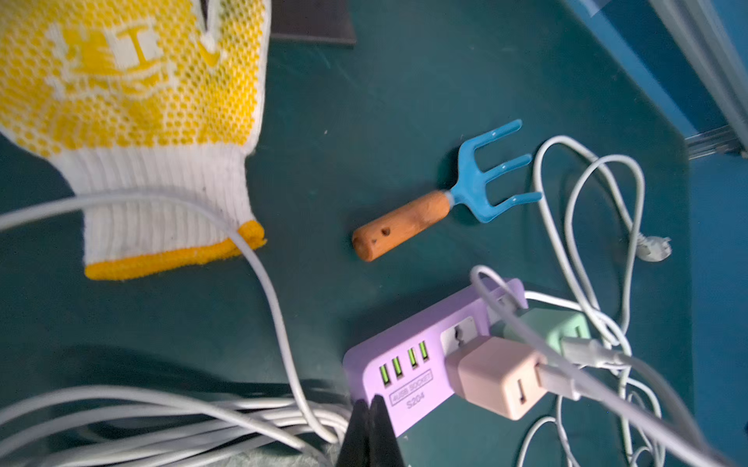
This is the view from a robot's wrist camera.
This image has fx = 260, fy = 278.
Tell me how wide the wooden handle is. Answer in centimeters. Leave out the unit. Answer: 2.1
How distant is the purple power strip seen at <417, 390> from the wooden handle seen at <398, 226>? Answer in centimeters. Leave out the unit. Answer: 9.9
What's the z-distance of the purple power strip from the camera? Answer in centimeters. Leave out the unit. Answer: 16.6
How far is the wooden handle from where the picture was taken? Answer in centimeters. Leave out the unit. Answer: 17.9
